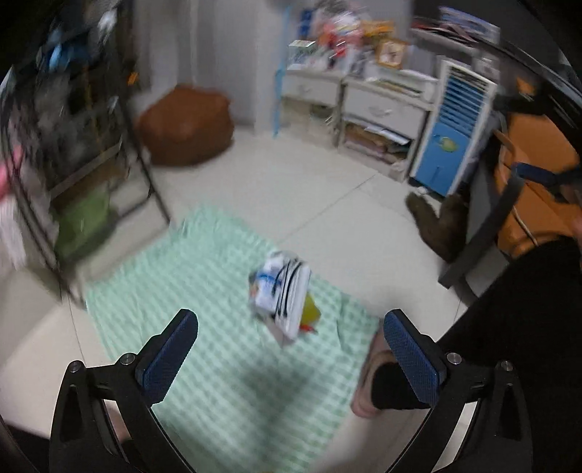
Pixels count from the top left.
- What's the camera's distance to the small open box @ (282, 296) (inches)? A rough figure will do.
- Around 18 in
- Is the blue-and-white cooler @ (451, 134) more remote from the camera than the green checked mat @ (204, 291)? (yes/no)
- Yes
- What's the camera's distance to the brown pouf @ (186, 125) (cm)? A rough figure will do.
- Around 94 cm
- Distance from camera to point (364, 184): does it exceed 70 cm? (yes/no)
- Yes
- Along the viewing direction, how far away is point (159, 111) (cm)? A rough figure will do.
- Around 92 cm
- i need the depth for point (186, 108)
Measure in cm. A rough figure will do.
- Around 93 cm
